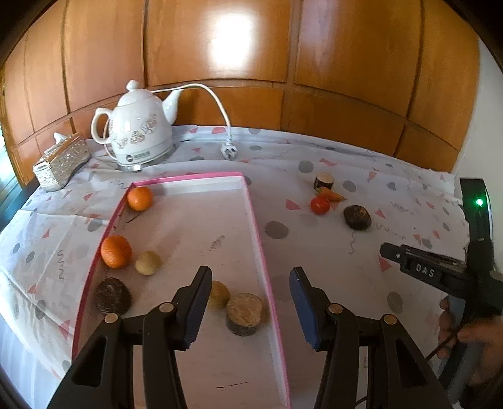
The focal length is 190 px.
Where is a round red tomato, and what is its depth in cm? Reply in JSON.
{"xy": [320, 205], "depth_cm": 27.3}
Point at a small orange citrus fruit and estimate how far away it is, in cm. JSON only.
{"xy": [116, 252], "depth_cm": 17.1}
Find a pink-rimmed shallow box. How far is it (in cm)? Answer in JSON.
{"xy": [200, 220], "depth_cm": 25.4}
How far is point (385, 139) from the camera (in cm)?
45.0
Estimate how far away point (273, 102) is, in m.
0.429
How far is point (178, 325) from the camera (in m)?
0.066
